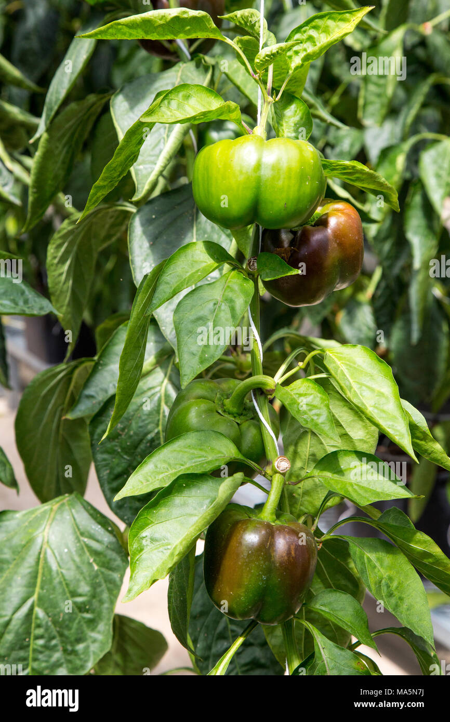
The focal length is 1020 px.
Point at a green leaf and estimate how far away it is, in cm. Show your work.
Pixel: (133, 346)
Edges: (103, 438), (162, 261)
Span in pixels = √((162 − 103)² + (438 − 261)²) = 187 px
True span ≈ 11.4 cm
Distance from the camera = focal length × true span ÷ span in pixels = 1020 × 11.4 ÷ 187 = 62.2 cm
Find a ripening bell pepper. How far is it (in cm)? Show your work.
Pixel: (259, 182)
Edges: (192, 183), (325, 182)
Span in pixels = √((325 − 192)² + (183 − 182)²) = 133 px
True span ≈ 7.7 cm
Distance from the camera = focal length × true span ÷ span in pixels = 1020 × 7.7 ÷ 133 = 59.1 cm
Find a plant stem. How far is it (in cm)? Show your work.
Pixel: (259, 372)
Edges: (254, 276), (270, 465)
Span in pixels = √((270 − 254)² + (465 − 276)²) = 190 px
True span ≈ 12.4 cm
Distance from the camera = focal length × true span ÷ span in pixels = 1020 × 12.4 ÷ 190 = 66.6 cm
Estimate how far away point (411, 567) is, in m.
0.62
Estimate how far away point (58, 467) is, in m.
0.95
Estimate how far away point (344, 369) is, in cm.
62.2
